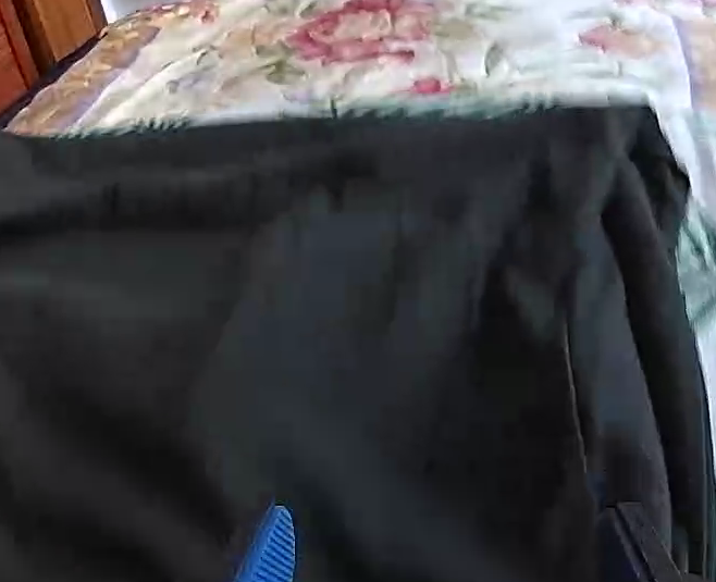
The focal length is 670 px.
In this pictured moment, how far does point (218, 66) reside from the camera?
1191 mm

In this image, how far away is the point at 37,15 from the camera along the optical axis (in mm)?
1334

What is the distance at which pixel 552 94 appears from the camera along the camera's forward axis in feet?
3.184

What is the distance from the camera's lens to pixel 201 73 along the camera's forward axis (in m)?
1.180

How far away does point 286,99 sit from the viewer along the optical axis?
104.9cm

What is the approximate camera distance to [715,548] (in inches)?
6.45

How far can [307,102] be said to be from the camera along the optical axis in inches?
40.55

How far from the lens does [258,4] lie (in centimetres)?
139.3

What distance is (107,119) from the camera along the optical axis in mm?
1078
